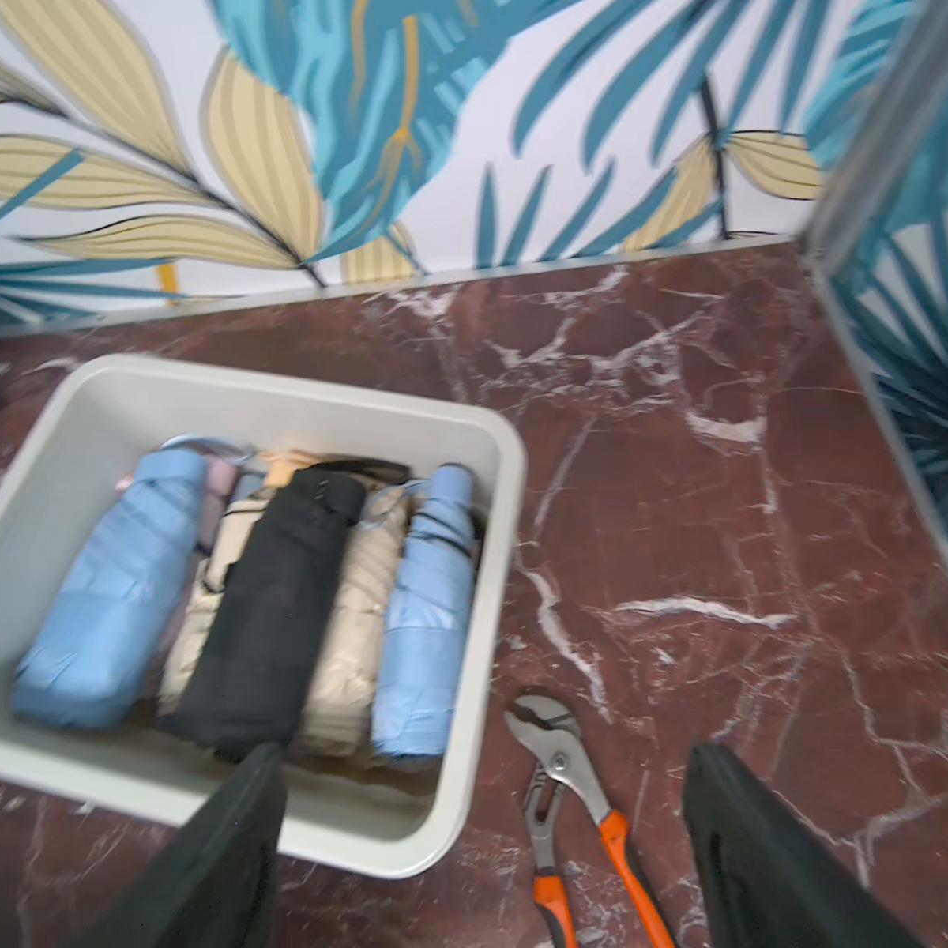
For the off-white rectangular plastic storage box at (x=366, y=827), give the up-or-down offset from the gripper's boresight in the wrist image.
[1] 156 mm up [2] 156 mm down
[2] 156 mm down
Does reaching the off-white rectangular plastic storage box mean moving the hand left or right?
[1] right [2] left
[2] left
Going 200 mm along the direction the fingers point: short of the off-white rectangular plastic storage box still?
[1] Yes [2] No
[2] No
